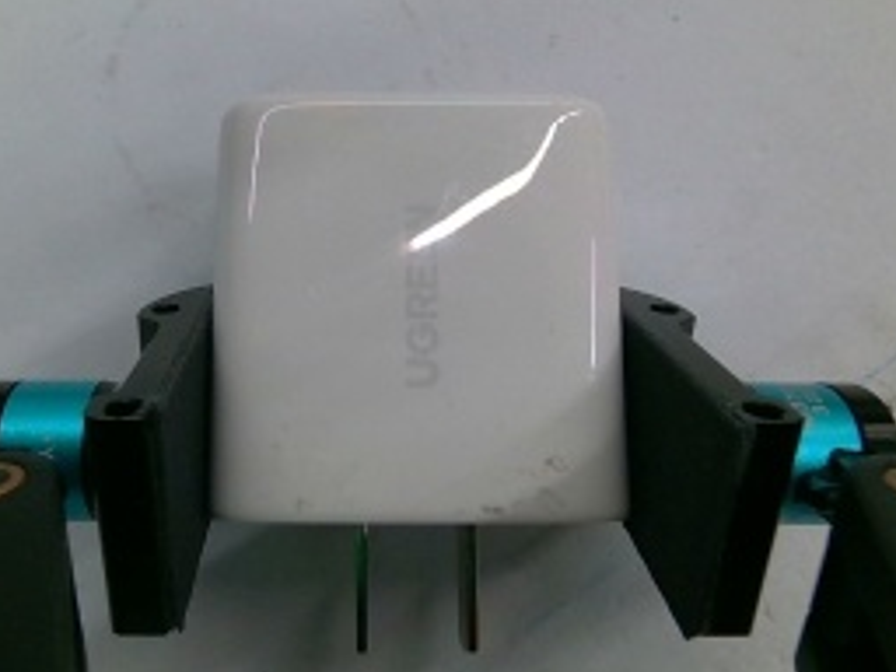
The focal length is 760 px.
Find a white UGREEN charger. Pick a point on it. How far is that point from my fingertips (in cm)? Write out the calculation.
Where the fingertips would meet: pixel (407, 349), depth ≈ 11.2 cm
White UGREEN charger: pixel (418, 344), depth ≈ 7.3 cm
Forward = object depth − fingertip depth = 7.3 − 11.2 = -3.9 cm
Right of the fingertips ≈ -0.2 cm
Down from the fingertips ≈ -0.1 cm
Distance = √(forward² + right² + down²) = √((-3.9)² + (-0.2)² + (-0.1)²) = 3.9 cm
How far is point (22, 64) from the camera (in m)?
0.117
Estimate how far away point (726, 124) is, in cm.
11.5
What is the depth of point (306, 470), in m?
0.072
